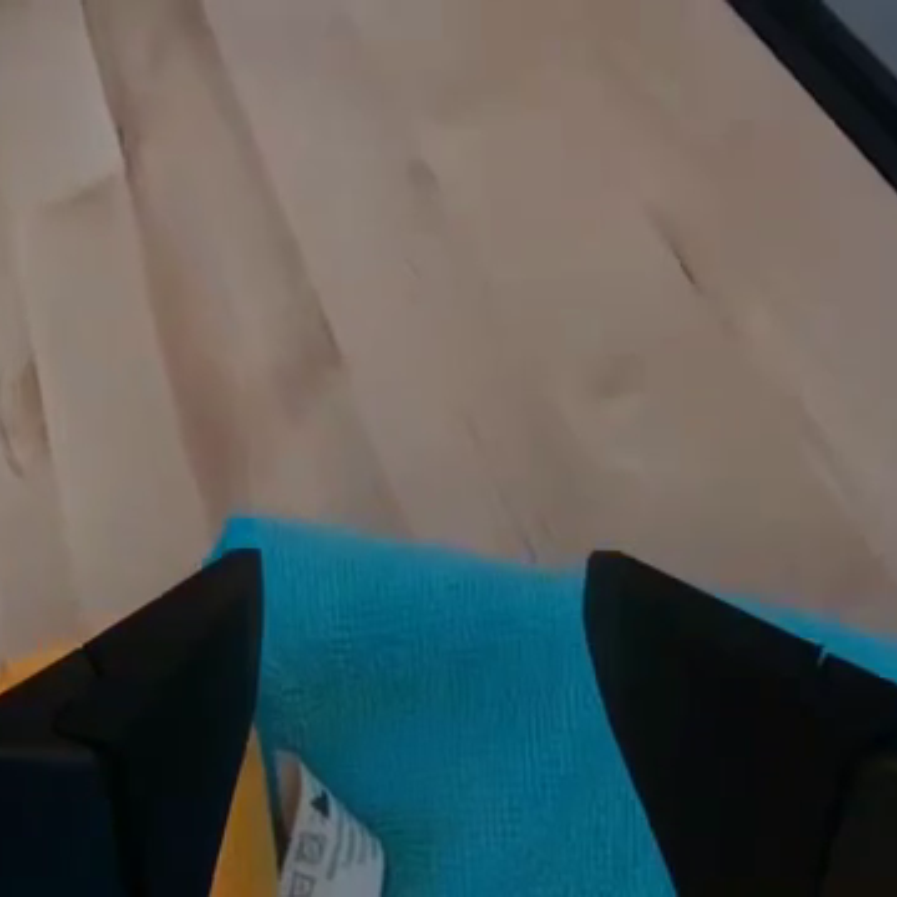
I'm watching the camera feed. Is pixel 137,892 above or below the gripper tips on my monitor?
below

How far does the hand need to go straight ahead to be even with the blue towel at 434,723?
3.7 cm

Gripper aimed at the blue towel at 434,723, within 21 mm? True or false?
false

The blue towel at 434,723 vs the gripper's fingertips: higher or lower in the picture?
lower

